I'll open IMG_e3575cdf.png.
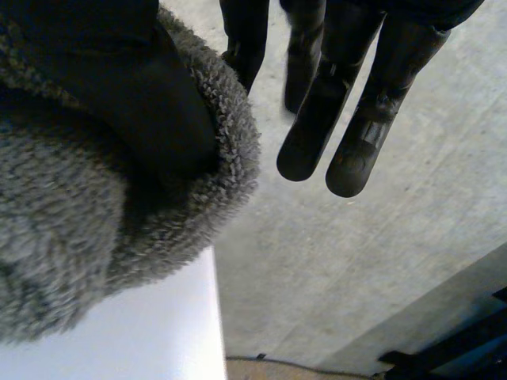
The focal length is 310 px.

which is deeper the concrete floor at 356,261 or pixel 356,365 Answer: Pixel 356,365.
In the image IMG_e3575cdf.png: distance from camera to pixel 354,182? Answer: About 11.8 cm.
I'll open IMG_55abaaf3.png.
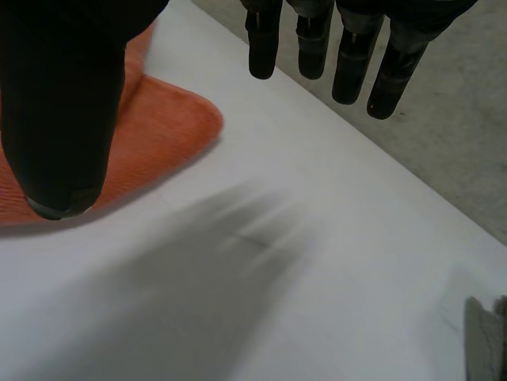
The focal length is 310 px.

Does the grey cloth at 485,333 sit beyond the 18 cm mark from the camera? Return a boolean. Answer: True
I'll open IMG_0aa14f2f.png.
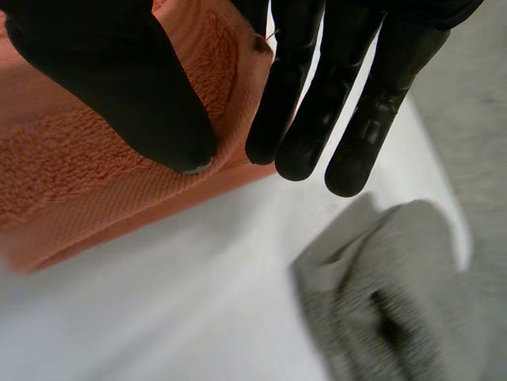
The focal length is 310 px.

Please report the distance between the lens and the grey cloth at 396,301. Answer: About 21.5 cm.
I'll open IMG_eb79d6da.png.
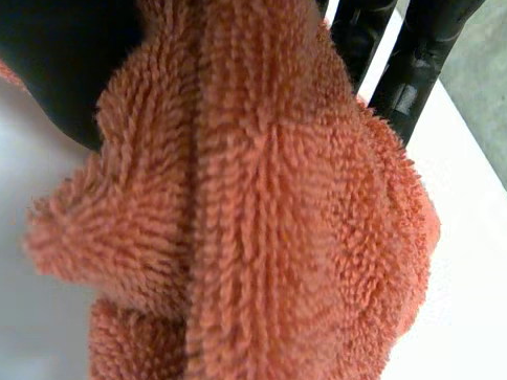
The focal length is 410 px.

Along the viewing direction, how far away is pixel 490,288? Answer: About 36.6 cm.
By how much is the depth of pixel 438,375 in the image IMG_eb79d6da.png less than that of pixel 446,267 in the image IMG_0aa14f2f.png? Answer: 5.8 cm.
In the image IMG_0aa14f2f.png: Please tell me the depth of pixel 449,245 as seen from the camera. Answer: About 32.8 cm.
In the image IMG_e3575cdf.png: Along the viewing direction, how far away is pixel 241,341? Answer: About 90.1 cm.
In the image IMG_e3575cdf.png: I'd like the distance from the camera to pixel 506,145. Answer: About 68.5 cm.
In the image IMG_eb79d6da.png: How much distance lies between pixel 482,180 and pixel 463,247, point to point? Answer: About 18.3 cm.
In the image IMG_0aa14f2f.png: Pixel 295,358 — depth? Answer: About 22.2 cm.
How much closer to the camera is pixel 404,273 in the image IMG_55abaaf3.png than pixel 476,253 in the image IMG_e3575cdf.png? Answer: 54.7 cm.
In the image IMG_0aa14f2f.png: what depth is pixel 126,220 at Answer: About 17.2 cm.
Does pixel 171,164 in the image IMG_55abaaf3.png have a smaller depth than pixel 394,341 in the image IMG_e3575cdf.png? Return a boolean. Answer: True
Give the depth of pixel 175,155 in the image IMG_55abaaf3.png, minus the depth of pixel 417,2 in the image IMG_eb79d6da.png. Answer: 16.0 cm.
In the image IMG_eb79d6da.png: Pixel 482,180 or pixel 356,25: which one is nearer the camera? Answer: Pixel 356,25.
